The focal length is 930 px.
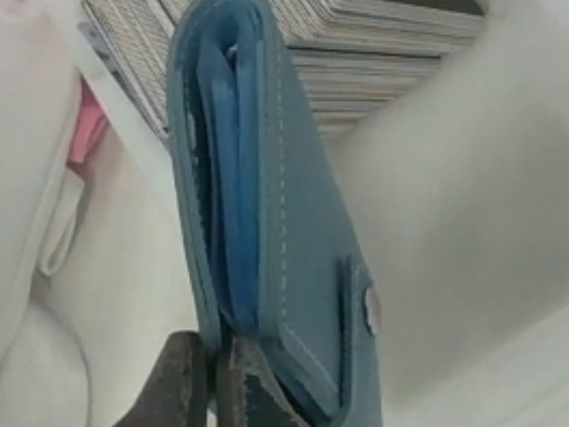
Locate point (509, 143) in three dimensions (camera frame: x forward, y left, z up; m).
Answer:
(0.308, -0.072, 0.022)

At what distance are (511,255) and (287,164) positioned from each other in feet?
0.516

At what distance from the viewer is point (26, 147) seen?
325mm

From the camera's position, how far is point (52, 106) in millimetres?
329

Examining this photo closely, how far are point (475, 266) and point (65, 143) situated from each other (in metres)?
0.148

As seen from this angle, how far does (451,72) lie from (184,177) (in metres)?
0.185

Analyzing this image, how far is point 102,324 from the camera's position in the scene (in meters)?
0.340

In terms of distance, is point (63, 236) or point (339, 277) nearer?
point (339, 277)

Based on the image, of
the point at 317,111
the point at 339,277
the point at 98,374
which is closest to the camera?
the point at 339,277

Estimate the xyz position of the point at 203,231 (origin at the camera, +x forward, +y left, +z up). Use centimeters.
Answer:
(15.1, 1.3, -0.3)

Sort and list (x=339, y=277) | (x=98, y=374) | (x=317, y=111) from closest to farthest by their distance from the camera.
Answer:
(x=339, y=277) → (x=317, y=111) → (x=98, y=374)

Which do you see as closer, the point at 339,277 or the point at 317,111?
the point at 339,277

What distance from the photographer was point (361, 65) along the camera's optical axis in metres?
0.284

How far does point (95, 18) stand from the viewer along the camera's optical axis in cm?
27.3

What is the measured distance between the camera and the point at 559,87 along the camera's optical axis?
302 millimetres

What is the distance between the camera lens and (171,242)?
338 millimetres

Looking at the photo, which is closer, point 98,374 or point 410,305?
point 410,305

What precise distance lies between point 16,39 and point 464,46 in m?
0.157

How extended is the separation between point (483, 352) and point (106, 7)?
157 millimetres

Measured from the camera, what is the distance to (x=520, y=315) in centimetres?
29.8

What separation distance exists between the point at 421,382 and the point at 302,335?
0.504 ft

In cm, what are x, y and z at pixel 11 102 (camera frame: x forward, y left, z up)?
(32.7, 9.7, 3.9)

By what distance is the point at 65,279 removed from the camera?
347 millimetres
